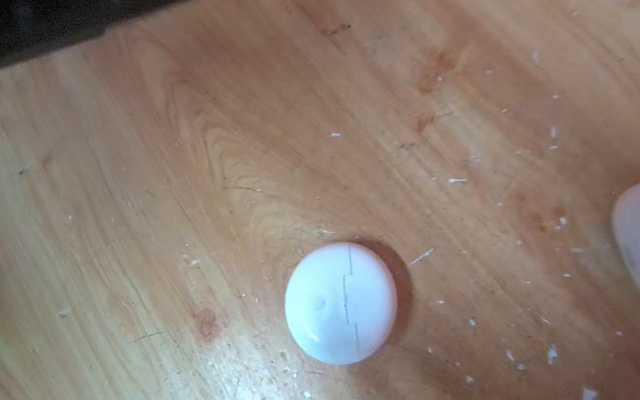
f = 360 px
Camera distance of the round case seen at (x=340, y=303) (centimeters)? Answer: 15.0 cm
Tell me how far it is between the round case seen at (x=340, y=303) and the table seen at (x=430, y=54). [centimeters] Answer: 13.2 cm
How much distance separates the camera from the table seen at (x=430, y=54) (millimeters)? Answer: 192 mm
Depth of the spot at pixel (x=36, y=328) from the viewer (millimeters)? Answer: 204 mm
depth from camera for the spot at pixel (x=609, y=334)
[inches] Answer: 5.4 in
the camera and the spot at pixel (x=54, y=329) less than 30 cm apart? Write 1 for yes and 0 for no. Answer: 1
